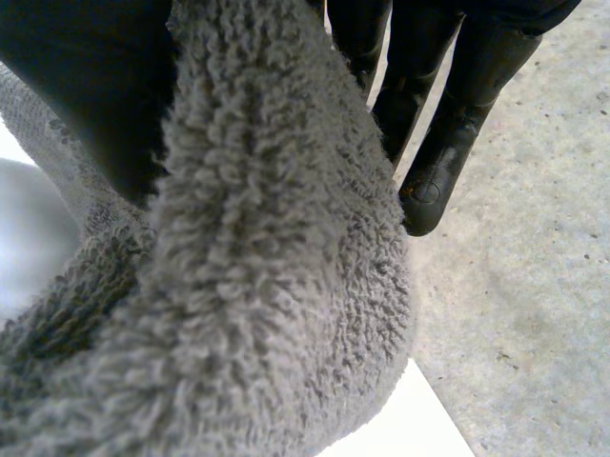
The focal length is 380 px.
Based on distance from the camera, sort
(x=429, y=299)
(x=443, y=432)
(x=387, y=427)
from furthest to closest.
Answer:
(x=429, y=299)
(x=443, y=432)
(x=387, y=427)

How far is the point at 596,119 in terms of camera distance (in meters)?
0.48

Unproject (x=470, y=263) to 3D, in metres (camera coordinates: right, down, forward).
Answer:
(0.237, 0.053, 0.526)

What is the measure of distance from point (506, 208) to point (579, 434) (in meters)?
0.29

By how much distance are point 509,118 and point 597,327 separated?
0.29 m

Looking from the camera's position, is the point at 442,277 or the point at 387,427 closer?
the point at 387,427

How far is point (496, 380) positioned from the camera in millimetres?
494

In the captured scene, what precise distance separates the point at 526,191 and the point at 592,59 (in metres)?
0.19

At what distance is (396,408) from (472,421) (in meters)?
0.20

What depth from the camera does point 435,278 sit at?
1.787ft

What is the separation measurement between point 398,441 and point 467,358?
22.9 centimetres

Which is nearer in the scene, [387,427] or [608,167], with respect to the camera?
[387,427]

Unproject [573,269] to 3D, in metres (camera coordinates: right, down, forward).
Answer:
(0.345, 0.057, 0.472)

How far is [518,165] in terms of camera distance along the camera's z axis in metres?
0.52

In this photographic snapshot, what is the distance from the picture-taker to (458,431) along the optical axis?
0.51m

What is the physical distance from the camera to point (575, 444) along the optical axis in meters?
0.45

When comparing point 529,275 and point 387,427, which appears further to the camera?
point 529,275

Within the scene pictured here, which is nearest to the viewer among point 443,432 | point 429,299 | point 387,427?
point 387,427

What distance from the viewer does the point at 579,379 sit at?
1.494 feet

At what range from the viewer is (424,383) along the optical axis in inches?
20.27

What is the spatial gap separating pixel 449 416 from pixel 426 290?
0.567 feet

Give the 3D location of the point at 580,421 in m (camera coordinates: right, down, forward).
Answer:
(0.337, 0.237, 0.450)

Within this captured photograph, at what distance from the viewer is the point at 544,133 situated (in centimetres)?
50.5
